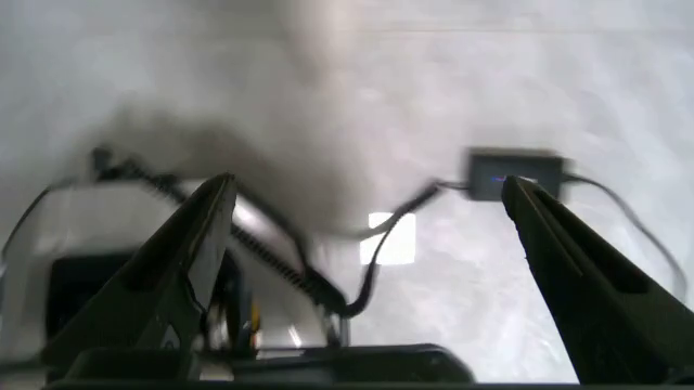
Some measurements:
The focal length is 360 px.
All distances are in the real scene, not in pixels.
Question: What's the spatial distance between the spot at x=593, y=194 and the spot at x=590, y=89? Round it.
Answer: 22 cm

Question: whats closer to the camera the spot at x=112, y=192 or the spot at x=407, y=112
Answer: the spot at x=112, y=192

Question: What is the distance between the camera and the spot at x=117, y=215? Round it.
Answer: 49 cm

